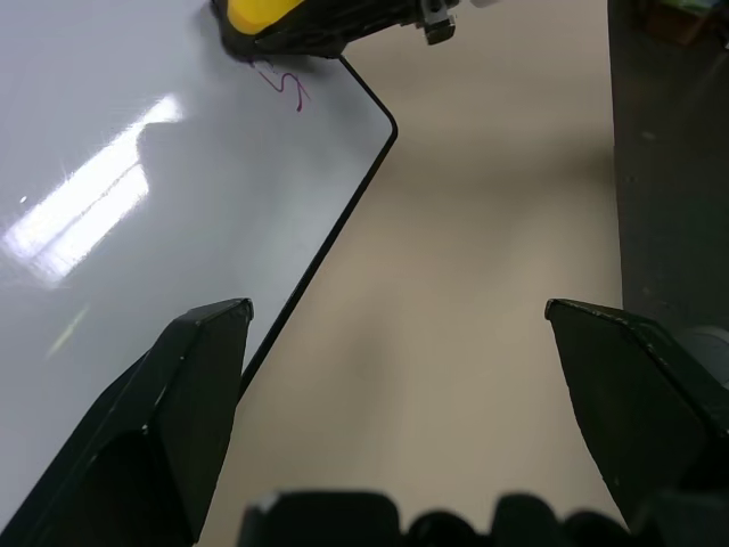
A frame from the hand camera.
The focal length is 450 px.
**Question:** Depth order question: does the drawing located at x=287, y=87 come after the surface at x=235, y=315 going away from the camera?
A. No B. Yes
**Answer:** B

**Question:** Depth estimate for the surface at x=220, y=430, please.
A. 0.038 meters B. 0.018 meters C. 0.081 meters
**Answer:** C

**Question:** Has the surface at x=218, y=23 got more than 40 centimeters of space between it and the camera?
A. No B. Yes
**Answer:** A

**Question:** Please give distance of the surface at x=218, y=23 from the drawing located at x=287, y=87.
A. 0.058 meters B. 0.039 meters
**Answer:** B

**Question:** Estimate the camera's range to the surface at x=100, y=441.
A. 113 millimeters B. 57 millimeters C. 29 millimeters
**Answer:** B

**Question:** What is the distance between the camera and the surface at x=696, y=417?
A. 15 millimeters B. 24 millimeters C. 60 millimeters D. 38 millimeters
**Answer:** C

